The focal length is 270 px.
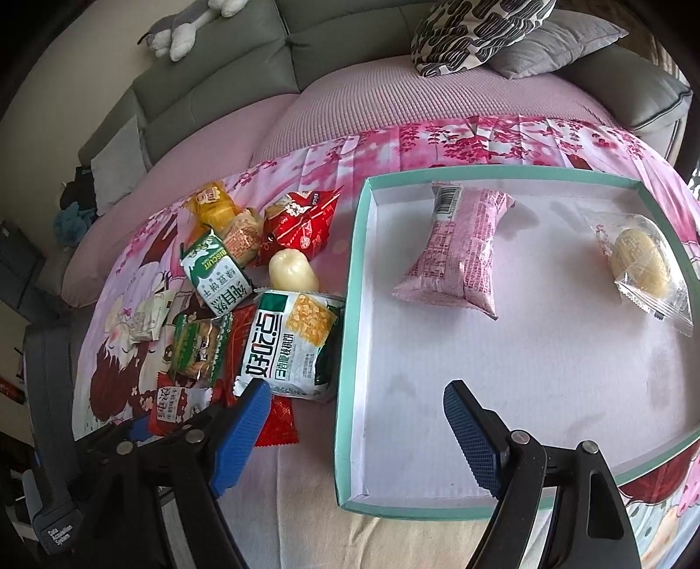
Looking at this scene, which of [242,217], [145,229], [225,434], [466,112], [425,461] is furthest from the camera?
[145,229]

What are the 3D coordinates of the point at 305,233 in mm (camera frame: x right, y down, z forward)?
(-36, -56, 190)

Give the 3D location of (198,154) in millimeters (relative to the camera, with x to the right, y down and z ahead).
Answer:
(-432, -424, 560)

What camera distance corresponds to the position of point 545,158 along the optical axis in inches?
8.01

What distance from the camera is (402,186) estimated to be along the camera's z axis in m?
0.21

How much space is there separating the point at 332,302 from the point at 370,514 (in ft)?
0.42

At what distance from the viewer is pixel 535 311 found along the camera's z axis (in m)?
0.15

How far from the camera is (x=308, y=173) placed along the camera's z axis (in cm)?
29.2

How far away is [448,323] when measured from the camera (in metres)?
0.16

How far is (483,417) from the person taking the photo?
76 mm

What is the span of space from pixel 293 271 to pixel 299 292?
1.6cm

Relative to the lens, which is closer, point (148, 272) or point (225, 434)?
point (225, 434)

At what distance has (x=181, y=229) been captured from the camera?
32.7 cm

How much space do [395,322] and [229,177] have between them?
15.13 inches

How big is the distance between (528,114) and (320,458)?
0.48 metres

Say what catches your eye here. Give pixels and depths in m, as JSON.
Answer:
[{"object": "box", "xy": [350, 332], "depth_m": 0.150}]

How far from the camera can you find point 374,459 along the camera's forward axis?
13.8 cm

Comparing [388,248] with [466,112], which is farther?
[466,112]
